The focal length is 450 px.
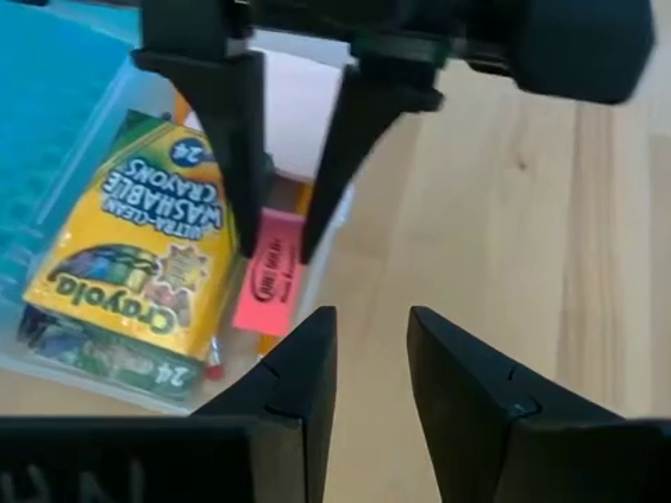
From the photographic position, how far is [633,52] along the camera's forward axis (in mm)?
115

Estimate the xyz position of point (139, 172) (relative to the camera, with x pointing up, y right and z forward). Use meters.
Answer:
(0.034, -0.085, 0.195)

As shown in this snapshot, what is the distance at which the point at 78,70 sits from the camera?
0.888ft

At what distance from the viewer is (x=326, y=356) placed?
8.2 centimetres

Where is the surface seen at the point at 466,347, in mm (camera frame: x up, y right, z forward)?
(-17, 24, 82)

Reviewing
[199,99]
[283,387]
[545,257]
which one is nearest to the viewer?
[283,387]

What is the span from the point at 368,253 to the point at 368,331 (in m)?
0.042

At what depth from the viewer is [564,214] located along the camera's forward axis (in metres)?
0.259

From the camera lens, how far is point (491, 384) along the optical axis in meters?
0.068

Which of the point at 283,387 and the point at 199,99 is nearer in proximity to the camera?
the point at 283,387

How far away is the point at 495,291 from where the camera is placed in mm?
236

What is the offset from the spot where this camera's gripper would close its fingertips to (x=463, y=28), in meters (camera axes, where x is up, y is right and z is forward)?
(0.084, 0.028, 0.021)

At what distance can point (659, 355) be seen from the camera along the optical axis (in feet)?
0.751

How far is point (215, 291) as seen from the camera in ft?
0.613

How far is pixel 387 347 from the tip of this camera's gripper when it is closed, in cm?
11.4

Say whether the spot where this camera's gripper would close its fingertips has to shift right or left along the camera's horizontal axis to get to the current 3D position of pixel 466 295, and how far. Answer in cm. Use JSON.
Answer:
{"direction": "right", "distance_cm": 5.9}

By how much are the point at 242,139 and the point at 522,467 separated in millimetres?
120

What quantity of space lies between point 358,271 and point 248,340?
2.58 inches

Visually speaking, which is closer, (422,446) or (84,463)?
(84,463)

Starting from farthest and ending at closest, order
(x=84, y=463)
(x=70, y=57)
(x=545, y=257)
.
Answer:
1. (x=70, y=57)
2. (x=545, y=257)
3. (x=84, y=463)

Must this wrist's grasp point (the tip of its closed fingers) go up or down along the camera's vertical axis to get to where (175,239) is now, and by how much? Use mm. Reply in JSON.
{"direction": "up", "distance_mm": 25}

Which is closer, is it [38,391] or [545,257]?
[38,391]

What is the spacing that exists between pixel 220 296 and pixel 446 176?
0.484ft

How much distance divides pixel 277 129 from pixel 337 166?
9.9cm

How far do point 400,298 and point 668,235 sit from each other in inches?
6.43

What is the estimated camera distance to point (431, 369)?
86mm

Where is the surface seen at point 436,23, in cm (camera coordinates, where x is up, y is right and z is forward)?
(6.4, 2.8, 12.7)
